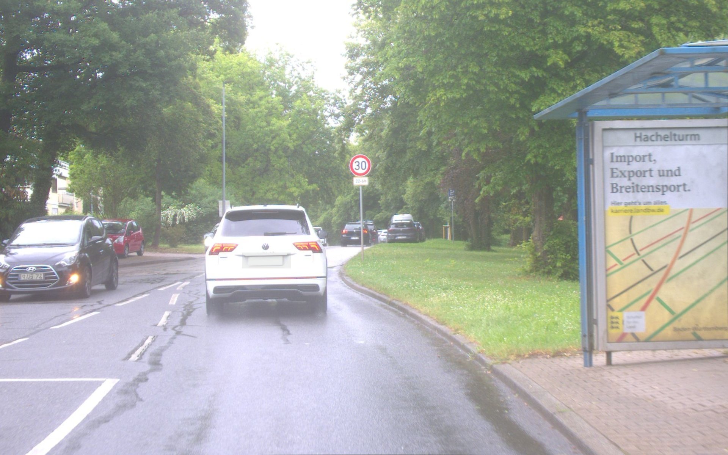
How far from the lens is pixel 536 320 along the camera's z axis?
1476cm

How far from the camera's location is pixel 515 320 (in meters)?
14.9

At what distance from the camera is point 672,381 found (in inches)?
405

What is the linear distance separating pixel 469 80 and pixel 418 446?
50.6ft

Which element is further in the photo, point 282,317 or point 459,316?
point 282,317

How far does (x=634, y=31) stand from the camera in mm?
22348

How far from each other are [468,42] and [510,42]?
77 cm

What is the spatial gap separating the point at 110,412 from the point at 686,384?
14.6ft

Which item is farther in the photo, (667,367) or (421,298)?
(421,298)

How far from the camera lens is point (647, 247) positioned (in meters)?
11.3

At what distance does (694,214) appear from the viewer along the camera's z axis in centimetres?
1135

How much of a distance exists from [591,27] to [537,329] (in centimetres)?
1044

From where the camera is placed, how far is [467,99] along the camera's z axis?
24.8 m

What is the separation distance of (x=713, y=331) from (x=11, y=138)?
35687 millimetres

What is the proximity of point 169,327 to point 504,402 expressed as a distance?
309 inches

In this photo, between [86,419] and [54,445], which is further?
[86,419]

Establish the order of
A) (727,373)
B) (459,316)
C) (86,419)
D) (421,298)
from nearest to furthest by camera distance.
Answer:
(86,419)
(727,373)
(459,316)
(421,298)

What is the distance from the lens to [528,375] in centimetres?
1128

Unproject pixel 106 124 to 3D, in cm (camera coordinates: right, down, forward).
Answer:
(-1011, -389, 5151)

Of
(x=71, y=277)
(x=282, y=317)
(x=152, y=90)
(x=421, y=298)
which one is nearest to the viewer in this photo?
(x=282, y=317)

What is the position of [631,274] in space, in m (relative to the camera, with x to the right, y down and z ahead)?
(2.36, 0.45, 11.35)

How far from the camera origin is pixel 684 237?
1136cm

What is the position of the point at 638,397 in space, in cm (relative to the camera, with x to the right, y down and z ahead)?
(206, 130, 968)
